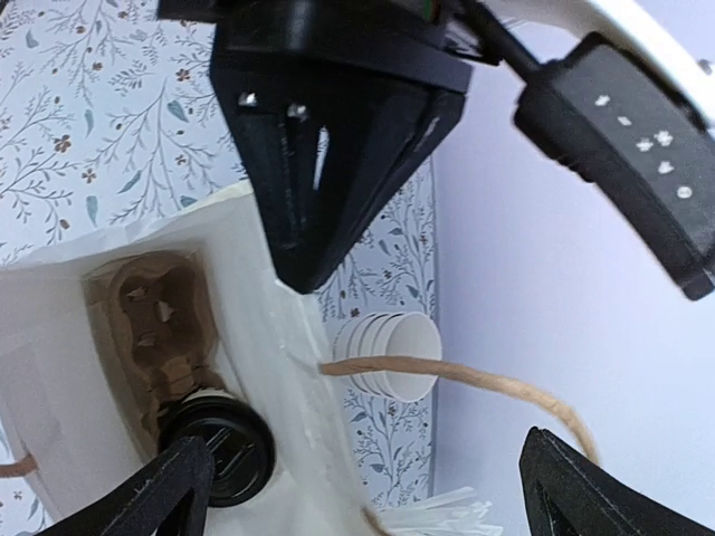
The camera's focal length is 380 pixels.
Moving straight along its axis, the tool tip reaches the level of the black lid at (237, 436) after 11.6 centimeters.
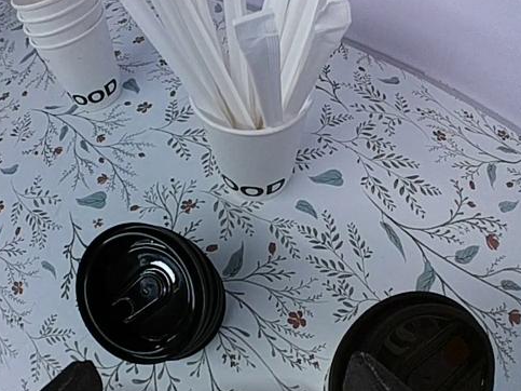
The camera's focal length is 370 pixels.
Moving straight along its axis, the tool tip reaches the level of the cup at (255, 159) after 18.1 centimeters.
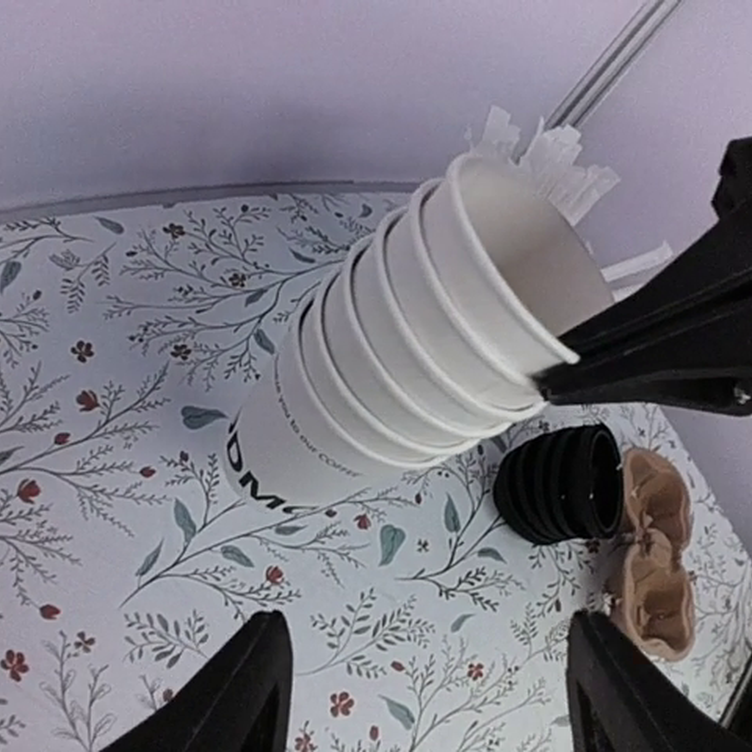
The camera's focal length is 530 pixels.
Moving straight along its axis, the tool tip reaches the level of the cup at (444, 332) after 7.6 centimeters.
